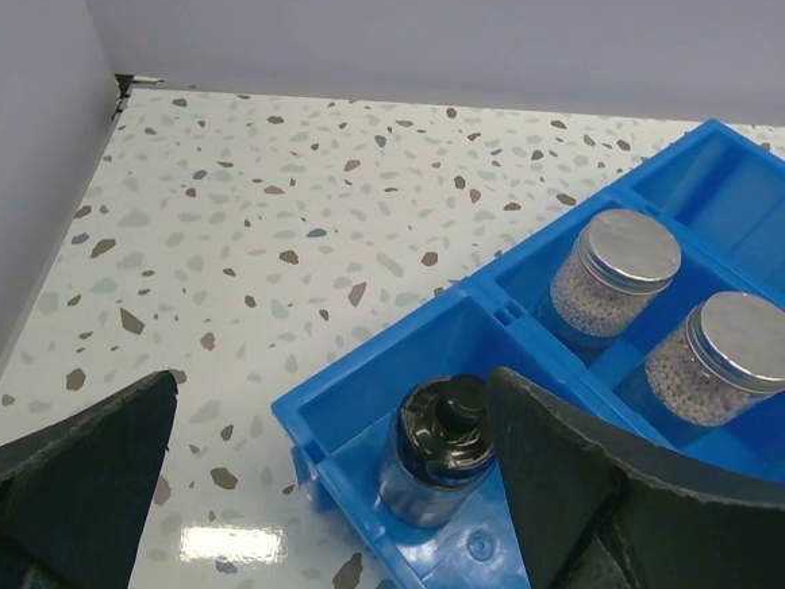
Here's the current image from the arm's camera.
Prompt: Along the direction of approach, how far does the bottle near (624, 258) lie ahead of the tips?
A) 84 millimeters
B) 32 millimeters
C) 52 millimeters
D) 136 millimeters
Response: D)

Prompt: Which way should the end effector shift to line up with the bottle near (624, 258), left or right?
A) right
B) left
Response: A)

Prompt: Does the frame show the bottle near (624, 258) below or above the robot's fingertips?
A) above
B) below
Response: A)

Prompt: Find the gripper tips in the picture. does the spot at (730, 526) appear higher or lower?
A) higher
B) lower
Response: B)

